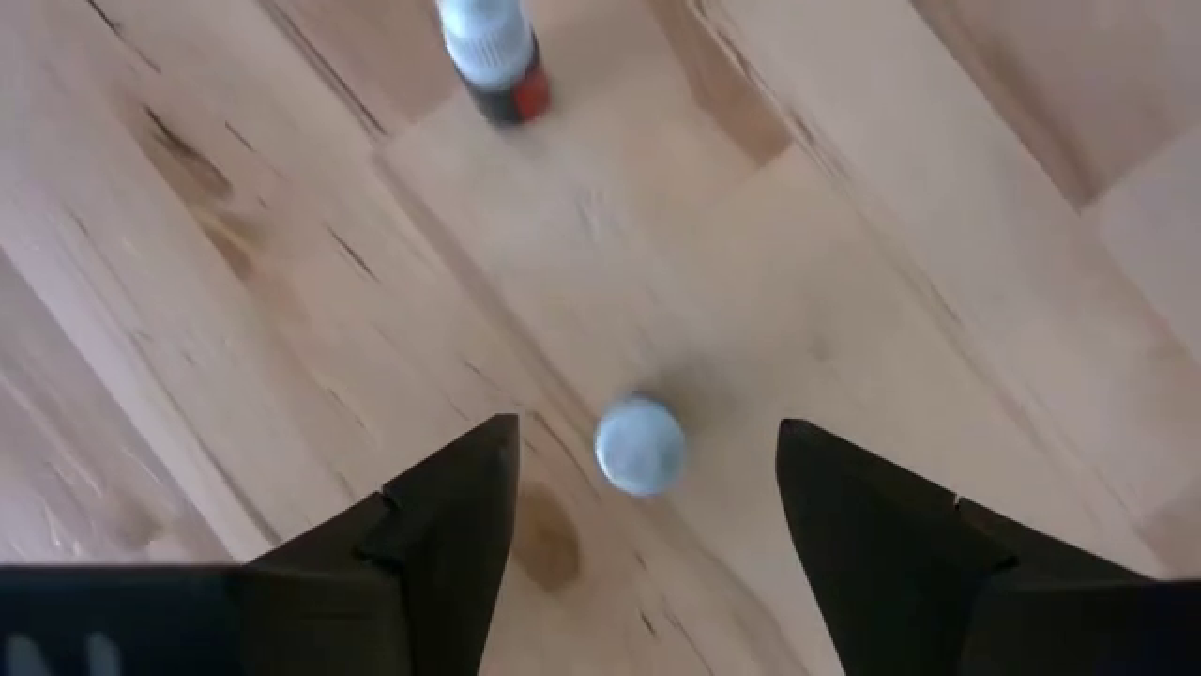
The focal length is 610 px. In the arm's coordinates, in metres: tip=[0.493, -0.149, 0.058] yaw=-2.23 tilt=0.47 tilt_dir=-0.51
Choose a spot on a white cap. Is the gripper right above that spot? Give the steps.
White cap: pixel (640, 434)
Going straight down, the gripper lands at: (661, 448)
Error right in the picture ≈ -0.004 m
Error up in the picture ≈ 0.003 m
Picture right, in the arm's axes = (cos(yaw), sin(yaw)) = (cos(-2.23), sin(-2.23)) = (-0.612, -0.790)
Picture up, in the arm's axes = (-sin(yaw), cos(yaw)) = (0.790, -0.612)
Move = error right × picture right + error up × picture up = -0.004 × (-0.612, -0.790) + 0.003 × (0.790, -0.612) = (0.005, 0.001) m
Target = tip + move = (0.493, -0.149) + (0.005, 0.001) = (0.498, -0.148) m
Length of the move = √(0.005² + 0.001²) = 0.005 m
Lined up (within 0.02 m)? 0.005 < 0.02, so yes
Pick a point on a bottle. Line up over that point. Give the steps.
Bottle: pixel (490, 38)
Going straight down, the gripper lands at: (661, 448)
Error right in the picture ≈ -0.031 m
Error up in the picture ≈ 0.080 m
Picture right, in the arm's axes = (cos(yaw), sin(yaw)) = (cos(-2.23), sin(-2.23)) = (-0.612, -0.790)
Picture up, in the arm's axes = (-sin(yaw), cos(yaw)) = (0.790, -0.612)
Move = error right × picture right + error up × picture up = -0.031 × (-0.612, -0.790) + 0.080 × (0.790, -0.612) = (0.082, -0.024) m
Target = tip + move = (0.493, -0.149) + (0.082, -0.024) = (0.575, -0.173) m
Length of the move = √(0.082² + (-0.024)²) = 0.085 m
Lined up already (within 0.02 m)? 0.085 ≥ 0.02, so no
